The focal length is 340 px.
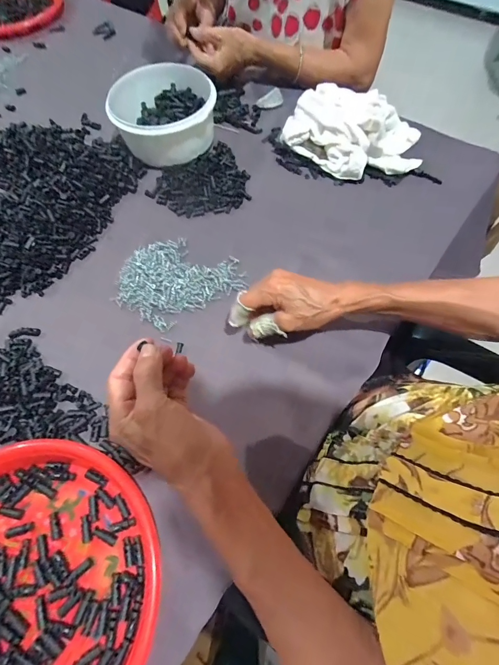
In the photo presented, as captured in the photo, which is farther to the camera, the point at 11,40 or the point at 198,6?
the point at 11,40

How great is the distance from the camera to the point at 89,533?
0.33 m

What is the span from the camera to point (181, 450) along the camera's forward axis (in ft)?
0.73

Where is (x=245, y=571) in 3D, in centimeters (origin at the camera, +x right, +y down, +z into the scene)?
(-0.3, 15.5, 21.8)

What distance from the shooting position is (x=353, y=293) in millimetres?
347

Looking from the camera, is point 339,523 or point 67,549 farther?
point 67,549

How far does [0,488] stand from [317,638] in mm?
331

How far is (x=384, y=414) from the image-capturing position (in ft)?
1.07

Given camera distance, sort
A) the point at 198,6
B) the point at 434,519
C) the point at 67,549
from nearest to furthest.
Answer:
the point at 434,519 < the point at 67,549 < the point at 198,6

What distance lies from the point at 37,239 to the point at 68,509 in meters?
0.35

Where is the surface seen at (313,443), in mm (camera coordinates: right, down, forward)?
(69, 120, 365)

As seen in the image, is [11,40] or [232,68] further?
[11,40]

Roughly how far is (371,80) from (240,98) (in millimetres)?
235

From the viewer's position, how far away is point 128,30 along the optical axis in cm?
71.6

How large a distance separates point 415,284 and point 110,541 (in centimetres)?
39.9

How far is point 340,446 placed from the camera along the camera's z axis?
1.075ft

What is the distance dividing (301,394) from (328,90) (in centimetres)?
47.2

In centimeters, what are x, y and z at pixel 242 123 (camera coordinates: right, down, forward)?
(-1.2, -36.9, 59.5)

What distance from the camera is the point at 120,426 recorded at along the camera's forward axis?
242 millimetres

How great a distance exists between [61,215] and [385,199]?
0.48 m

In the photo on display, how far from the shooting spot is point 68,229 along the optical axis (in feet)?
1.55

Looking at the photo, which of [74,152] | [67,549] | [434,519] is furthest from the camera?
[74,152]

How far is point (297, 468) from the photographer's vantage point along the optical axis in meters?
0.35
